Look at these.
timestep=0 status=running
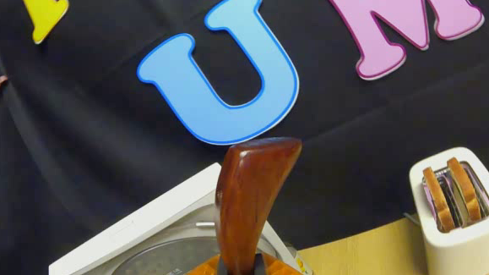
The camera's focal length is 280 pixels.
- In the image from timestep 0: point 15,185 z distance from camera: 0.644 metres
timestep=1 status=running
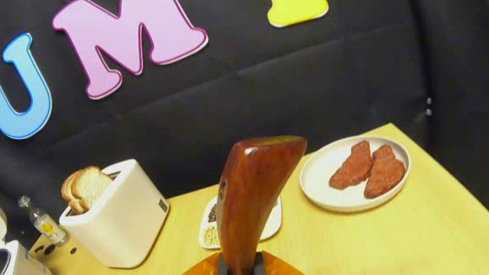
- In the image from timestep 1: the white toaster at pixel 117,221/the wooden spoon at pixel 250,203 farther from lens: The white toaster
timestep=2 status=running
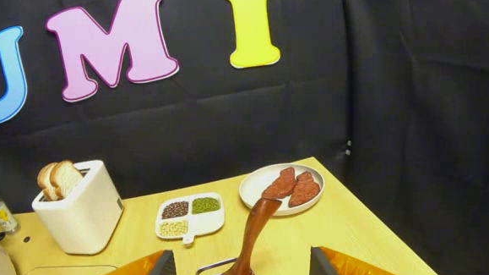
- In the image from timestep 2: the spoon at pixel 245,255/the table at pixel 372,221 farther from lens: The table
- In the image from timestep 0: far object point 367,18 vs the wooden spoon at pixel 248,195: Point 367,18
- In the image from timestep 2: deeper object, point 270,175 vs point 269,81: Point 269,81
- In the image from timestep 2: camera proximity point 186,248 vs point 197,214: Point 186,248
